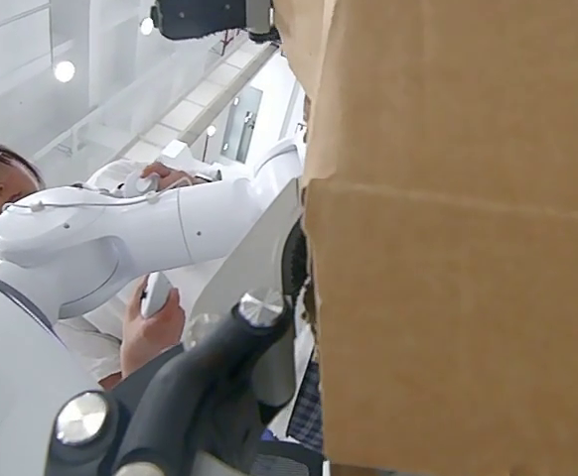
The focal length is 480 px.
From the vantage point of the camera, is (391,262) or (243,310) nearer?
(391,262)

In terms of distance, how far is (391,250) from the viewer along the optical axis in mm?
64

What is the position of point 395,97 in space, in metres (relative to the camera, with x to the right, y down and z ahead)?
(0.018, -0.023, 0.076)

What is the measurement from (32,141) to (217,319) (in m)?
5.315

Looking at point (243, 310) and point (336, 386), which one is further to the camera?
point (243, 310)

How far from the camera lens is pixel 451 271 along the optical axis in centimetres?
6.2

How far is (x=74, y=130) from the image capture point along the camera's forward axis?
501.0cm

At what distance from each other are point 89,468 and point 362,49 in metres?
0.080

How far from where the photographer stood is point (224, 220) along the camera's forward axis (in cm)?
49.5

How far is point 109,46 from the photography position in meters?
4.994

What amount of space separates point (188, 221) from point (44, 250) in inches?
5.80

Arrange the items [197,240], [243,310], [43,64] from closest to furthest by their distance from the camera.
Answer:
[243,310], [197,240], [43,64]

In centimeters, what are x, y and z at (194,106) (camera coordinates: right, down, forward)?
(-126.4, -170.1, 616.7)

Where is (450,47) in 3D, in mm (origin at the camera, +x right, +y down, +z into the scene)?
(30, -36, 84)

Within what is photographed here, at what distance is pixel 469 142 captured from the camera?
0.232 feet

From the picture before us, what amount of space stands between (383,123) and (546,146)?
26 millimetres

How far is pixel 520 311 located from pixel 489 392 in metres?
0.011

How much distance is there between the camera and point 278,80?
5908mm

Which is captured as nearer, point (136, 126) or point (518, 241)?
point (518, 241)

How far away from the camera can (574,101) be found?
0.075 metres

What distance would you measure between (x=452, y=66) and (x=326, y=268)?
0.046 meters

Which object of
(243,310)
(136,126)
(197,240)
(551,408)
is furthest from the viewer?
(136,126)

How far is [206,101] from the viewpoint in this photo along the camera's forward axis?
6.157 meters
